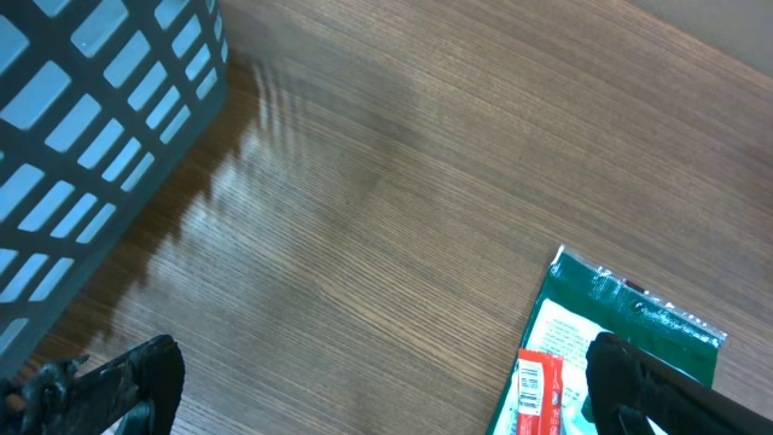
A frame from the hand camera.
1. is the robot's hand on the left or right of the red packet in this shot?
A: left B: right
A
2. Which side should the green package be moved toward, right or left in this photo, to come in line with the gripper?
A: left B: right
A
